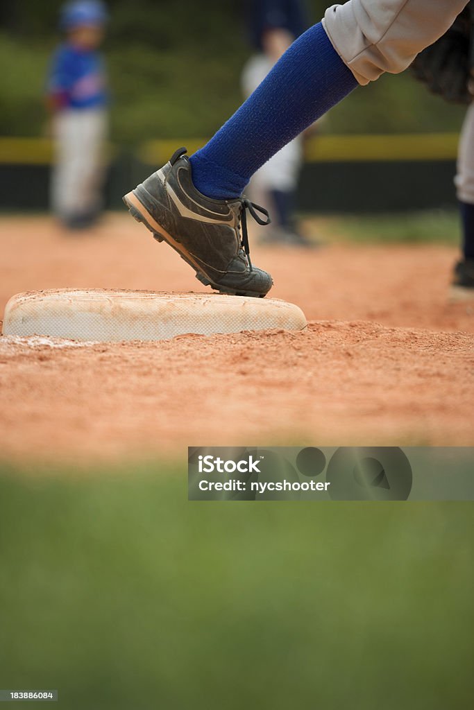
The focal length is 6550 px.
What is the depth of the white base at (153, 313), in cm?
799.7
